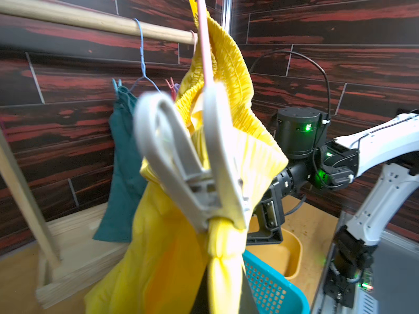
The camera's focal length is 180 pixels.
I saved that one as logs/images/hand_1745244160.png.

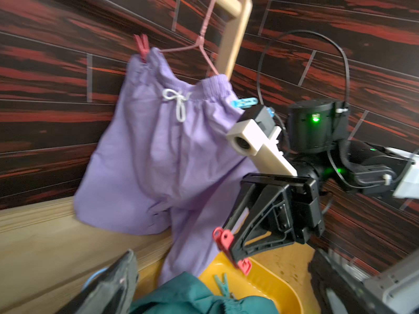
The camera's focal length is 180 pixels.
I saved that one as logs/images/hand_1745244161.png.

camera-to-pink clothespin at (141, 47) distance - 17 in
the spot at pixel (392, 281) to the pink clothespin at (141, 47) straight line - 28 in
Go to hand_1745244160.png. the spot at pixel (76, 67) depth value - 21 in
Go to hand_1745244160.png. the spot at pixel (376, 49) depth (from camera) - 21 in
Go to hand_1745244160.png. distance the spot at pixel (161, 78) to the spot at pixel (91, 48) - 9 in
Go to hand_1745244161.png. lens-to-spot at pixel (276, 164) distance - 8 in
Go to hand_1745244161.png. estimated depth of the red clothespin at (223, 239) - 6 in
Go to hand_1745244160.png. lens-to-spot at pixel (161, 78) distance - 28 in
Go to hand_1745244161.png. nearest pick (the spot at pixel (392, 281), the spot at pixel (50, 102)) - The spot at pixel (392, 281)
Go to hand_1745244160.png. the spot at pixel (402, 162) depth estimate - 14 in
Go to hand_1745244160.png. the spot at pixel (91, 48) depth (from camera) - 21 in
